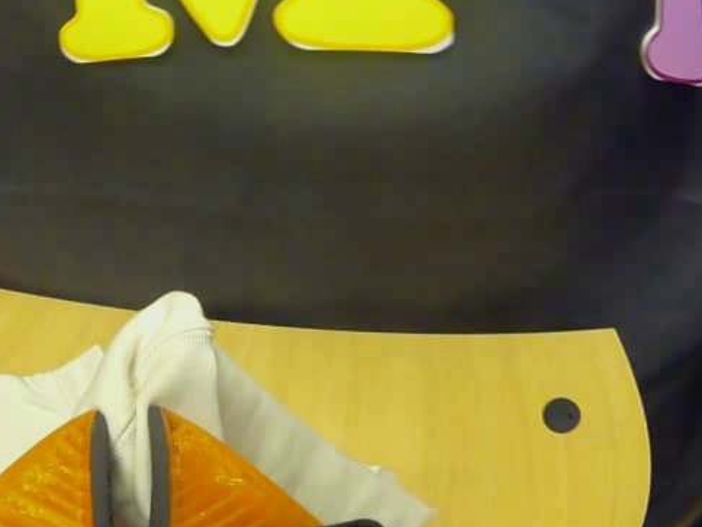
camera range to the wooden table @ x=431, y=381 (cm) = 53
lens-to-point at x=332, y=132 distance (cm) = 46
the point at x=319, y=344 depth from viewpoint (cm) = 56
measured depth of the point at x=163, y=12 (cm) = 36
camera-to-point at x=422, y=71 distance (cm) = 42
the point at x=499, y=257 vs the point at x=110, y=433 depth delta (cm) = 44
